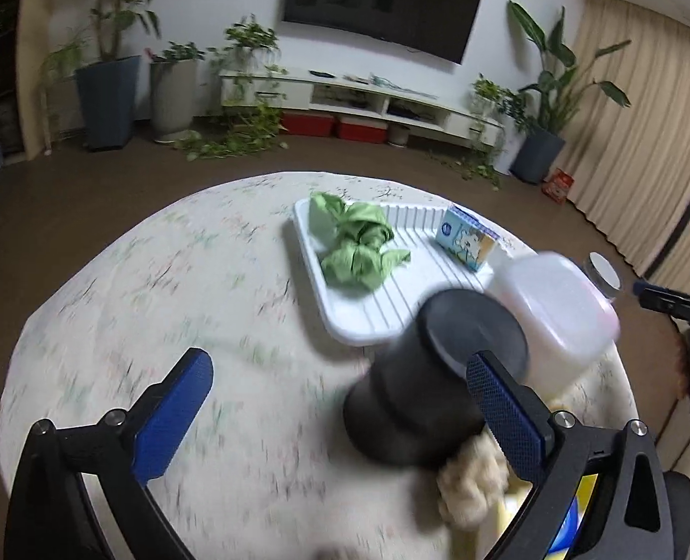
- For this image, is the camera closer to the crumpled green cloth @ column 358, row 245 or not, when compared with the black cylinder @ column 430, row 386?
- no
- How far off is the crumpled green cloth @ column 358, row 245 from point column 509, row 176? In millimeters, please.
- 2644 mm
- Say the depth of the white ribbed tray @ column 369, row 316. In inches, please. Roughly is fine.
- 11 in
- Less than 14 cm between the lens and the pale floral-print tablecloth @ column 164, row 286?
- no
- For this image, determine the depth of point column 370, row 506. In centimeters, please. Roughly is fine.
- 17 cm
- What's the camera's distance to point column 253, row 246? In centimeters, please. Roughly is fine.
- 32 cm
